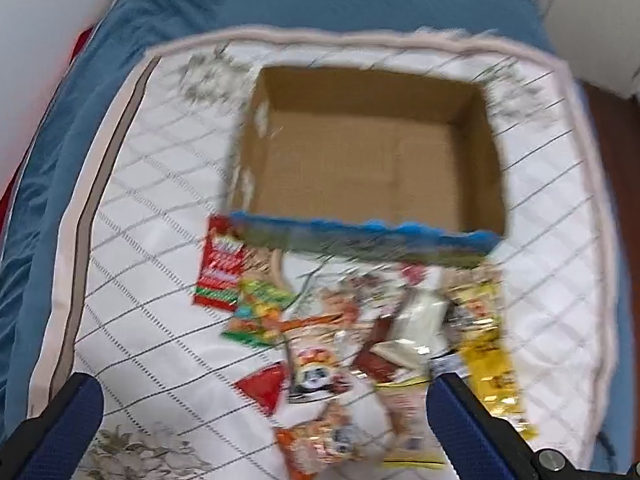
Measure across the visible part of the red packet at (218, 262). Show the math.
True size ≈ 5.9 cm
Endpoints: (200, 259), (243, 268)
Size in pixels = √((243 − 200)² + (268 − 259)²) = 44 px
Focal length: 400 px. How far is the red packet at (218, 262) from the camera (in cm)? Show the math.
Distance = focal length × true size / size in pixels = 400 × 5.9 / 44 = 53.6 cm
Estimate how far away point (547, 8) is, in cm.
123.6
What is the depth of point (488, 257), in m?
0.49
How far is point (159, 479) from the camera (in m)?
0.44
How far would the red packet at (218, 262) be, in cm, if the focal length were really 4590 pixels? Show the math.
Distance = focal length × true size / size in pixels = 4590 × 5.9 / 44 = 615.5 cm
